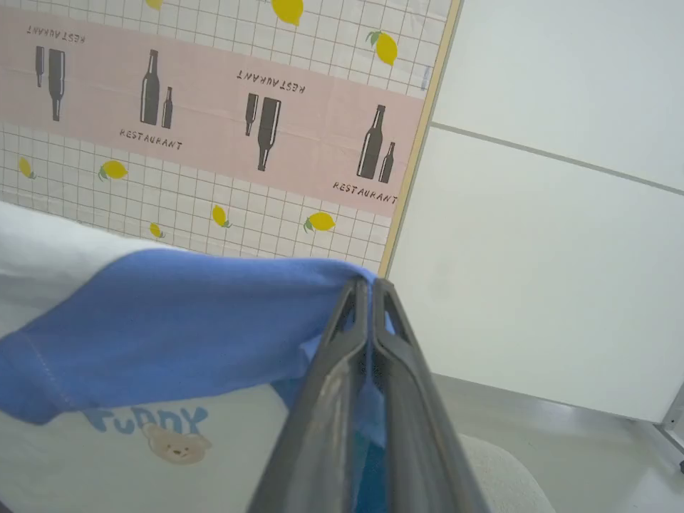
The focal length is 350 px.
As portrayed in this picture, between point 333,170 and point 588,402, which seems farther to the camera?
point 588,402

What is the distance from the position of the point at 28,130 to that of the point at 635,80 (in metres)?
1.719

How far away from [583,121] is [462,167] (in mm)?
367

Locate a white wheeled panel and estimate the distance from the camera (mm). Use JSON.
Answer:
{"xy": [576, 249], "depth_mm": 1073}

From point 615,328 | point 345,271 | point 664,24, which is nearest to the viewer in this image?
point 345,271

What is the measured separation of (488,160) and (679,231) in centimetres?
64.7

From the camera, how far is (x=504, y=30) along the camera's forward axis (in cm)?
94.2

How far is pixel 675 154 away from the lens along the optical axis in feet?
3.213

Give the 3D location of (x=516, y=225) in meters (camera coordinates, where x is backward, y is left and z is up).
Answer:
(-1.073, -0.543, 0.096)

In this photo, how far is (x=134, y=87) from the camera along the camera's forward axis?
0.920 meters

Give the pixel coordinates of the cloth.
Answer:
[184, 321]

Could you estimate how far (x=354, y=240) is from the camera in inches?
38.39

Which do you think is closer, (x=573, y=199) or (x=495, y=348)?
(x=573, y=199)

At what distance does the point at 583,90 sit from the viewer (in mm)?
961

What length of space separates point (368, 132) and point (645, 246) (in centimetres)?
94.2

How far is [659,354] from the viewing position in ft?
3.727

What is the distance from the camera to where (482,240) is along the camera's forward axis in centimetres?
109.5

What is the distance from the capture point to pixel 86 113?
3.121ft

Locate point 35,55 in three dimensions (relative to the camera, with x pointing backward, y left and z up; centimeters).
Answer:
(-92.0, 81.2, 53.3)
